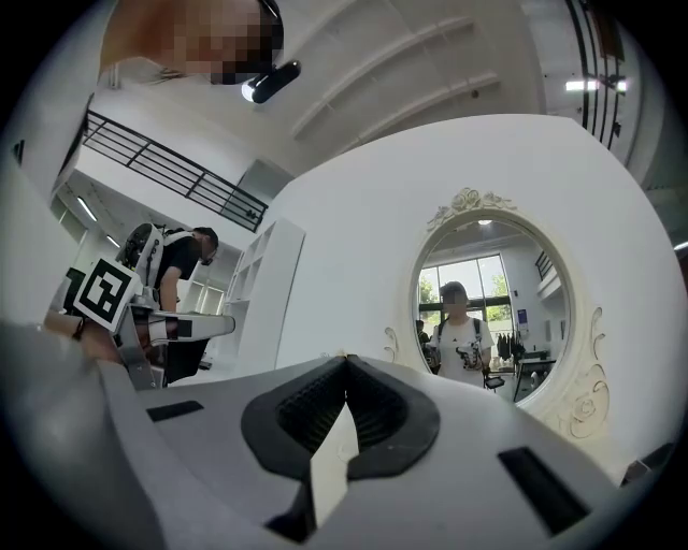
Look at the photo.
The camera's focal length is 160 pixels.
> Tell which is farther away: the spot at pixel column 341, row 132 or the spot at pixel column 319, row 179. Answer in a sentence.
When the spot at pixel column 341, row 132 and the spot at pixel column 319, row 179 are compared by camera distance, the farther is the spot at pixel column 341, row 132.
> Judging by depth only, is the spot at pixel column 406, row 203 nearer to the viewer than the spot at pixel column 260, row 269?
yes
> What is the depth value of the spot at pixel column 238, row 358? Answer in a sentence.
The distance from the camera to the spot at pixel column 238, row 358 is 76.0 cm.
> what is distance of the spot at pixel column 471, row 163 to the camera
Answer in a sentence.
The distance from the camera to the spot at pixel column 471, row 163 is 51.6 cm.
